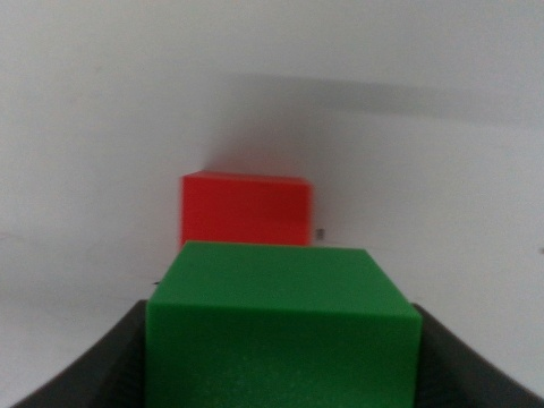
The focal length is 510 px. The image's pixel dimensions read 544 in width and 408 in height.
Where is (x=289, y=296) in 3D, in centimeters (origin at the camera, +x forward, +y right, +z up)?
(10.5, 0.4, -1.9)

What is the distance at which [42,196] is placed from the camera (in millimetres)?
243

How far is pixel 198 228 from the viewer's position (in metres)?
0.191

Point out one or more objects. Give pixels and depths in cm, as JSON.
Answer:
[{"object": "green cube", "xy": [278, 323], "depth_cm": 9.7}, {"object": "red cube", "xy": [247, 210], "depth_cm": 19.0}]

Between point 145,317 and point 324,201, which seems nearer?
point 145,317

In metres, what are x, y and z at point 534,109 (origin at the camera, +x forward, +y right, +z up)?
(0.242, 0.119, 0.043)

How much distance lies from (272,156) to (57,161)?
10.3cm

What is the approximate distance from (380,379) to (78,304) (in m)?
0.195

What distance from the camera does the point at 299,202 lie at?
191 millimetres

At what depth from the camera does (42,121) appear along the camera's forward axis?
239mm

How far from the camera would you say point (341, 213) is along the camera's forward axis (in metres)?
0.248

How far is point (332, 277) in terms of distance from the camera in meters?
0.122

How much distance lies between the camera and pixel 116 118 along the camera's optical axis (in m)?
0.239

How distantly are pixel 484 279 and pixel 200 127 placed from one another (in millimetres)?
153

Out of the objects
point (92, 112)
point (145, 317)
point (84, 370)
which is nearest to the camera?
point (84, 370)

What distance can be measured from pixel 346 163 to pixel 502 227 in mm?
79

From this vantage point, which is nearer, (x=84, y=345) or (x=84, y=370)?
(x=84, y=370)

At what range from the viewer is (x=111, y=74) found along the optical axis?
23.6 centimetres
